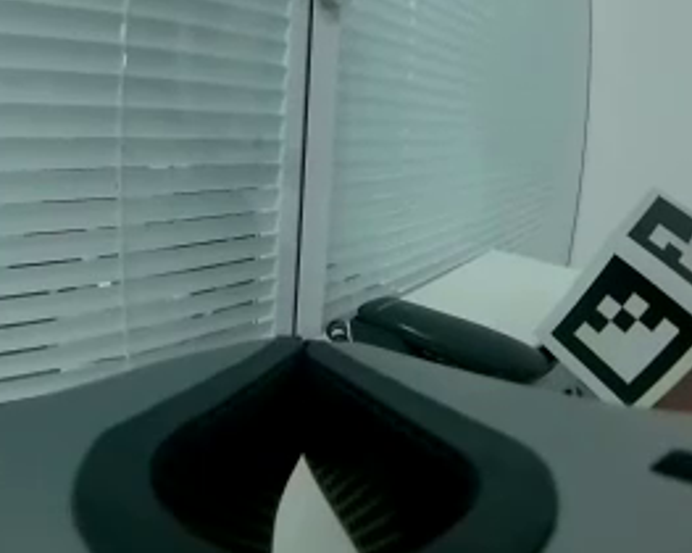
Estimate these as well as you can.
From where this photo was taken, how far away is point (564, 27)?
~73.6 cm.
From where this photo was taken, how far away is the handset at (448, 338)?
~30.3 cm.
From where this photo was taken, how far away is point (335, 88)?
~33.3 cm.
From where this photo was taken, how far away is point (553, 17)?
~68.6 cm.
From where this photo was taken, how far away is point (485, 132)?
~57.9 cm.
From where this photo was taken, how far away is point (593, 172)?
~103.1 cm.
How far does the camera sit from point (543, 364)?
~27.9 cm.
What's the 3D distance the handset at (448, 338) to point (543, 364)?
~6.9 cm.
